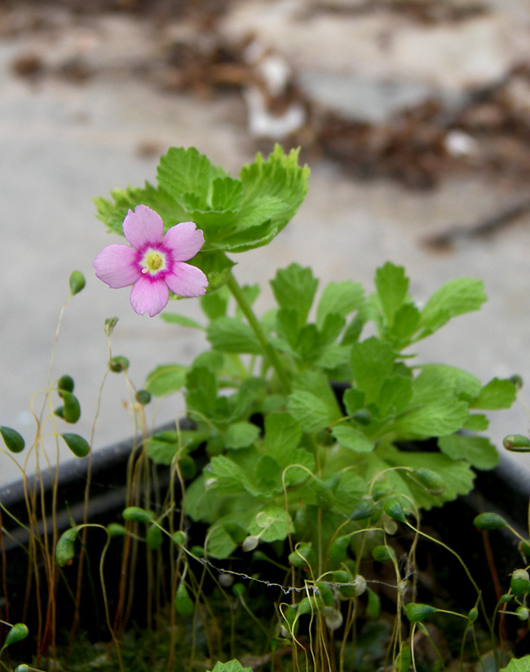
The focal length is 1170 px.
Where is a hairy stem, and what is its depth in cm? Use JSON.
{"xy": [258, 331], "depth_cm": 11.1}
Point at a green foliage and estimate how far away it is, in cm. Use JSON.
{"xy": [322, 415], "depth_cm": 10.8}
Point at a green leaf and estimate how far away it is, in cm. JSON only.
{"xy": [269, 197], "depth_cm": 10.3}
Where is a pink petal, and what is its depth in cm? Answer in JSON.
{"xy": [117, 265], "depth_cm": 9.3}
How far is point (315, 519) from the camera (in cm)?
10.7
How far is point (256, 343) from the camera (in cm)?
11.4
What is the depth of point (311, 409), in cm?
10.8
